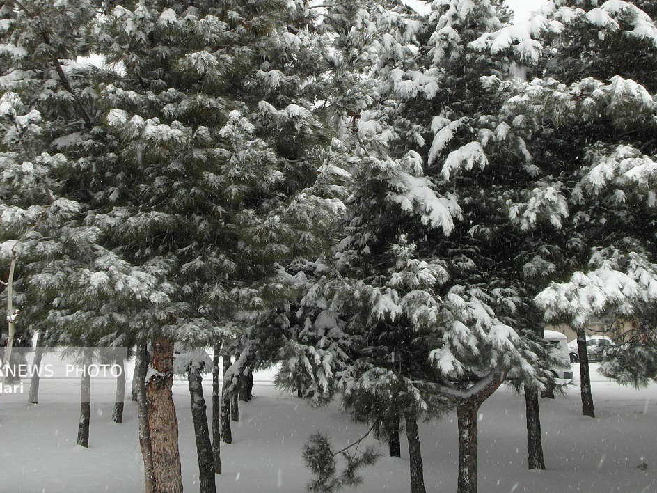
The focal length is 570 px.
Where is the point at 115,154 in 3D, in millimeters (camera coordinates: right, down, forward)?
(-3108, -1343, 8312)

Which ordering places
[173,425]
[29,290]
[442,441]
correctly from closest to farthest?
[29,290]
[173,425]
[442,441]

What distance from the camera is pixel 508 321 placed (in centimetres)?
973

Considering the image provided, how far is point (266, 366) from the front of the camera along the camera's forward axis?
415 inches

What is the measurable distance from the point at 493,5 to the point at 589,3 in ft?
7.90

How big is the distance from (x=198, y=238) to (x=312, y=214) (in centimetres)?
186

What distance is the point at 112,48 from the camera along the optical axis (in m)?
7.78

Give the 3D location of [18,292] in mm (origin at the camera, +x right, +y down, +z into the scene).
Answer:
(-4327, 637, 7937)

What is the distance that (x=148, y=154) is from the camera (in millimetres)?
7202

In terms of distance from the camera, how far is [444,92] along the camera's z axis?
11.0m

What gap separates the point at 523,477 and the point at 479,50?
1038 centimetres

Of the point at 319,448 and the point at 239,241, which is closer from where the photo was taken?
the point at 239,241

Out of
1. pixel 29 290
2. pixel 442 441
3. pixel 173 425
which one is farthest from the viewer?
pixel 442 441

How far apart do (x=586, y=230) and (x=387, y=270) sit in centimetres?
348

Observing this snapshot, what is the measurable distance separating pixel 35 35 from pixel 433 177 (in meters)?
6.77

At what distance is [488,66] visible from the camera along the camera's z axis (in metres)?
10.4

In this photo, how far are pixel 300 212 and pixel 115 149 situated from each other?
10.7 feet

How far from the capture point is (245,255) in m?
8.18

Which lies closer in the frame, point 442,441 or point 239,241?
point 239,241

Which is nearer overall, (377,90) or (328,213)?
(328,213)

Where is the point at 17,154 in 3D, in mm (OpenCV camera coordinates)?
(-3701, -1095, 6757)

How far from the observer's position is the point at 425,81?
10.4 m

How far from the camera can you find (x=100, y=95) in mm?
7594
